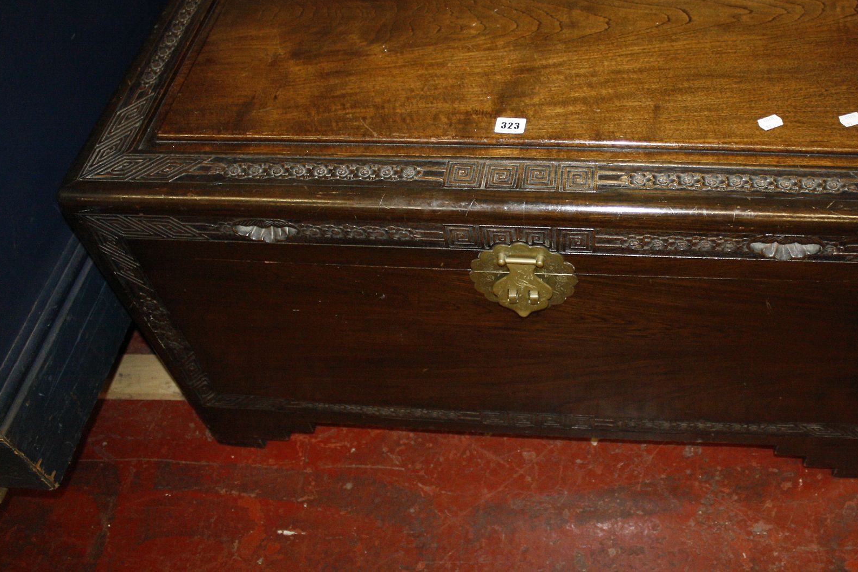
The longest side of the brass hasp clasp is approximately 0.11 m.
Looking through the camera, the chest lid is about 1.28 m away.
The distance between the lens and the brass hasp clasp is 1.21 m.
